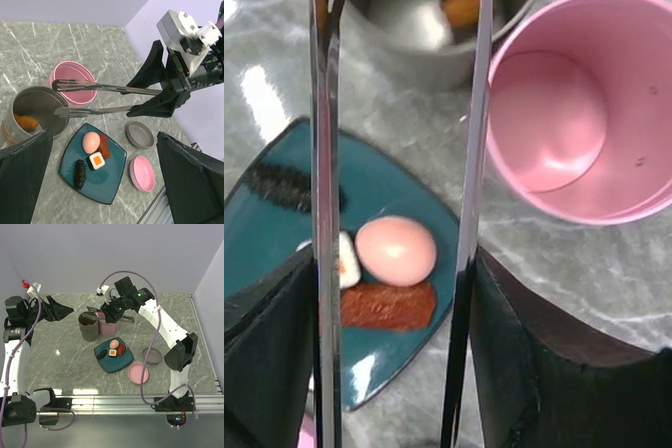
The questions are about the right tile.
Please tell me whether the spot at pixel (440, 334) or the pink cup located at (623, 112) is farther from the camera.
the spot at pixel (440, 334)
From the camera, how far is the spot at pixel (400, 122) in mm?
366 mm
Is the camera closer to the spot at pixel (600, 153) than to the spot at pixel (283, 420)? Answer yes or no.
no
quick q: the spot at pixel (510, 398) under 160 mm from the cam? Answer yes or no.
yes
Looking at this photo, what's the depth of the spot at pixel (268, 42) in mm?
355 mm
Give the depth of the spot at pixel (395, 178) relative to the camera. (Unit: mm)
355 mm
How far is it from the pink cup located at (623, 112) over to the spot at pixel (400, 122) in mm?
159 mm
